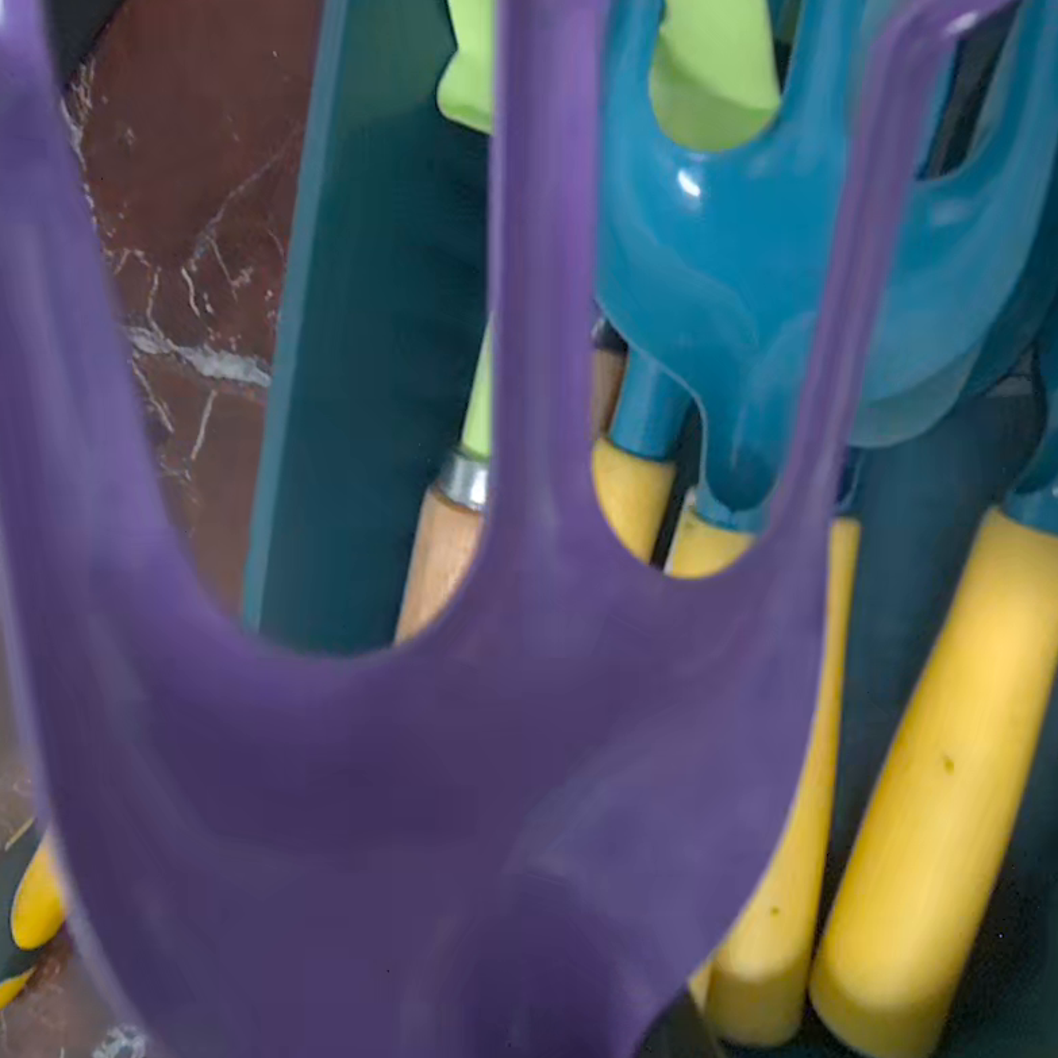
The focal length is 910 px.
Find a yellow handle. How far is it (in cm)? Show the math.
Position in the image: (930, 850)
Edges: (859, 1051), (1038, 533)
Size in the image = sqrt((1038 - 859)^2 + (1051 - 533)^2) = 548 px
Physical size ≈ 9.8 cm
Depth = focal length * physical size / size in the image = 910 * 9.8 / 548 = 16.3 cm
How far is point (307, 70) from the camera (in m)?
0.253
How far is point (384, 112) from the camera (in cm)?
17.7
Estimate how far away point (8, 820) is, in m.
0.334
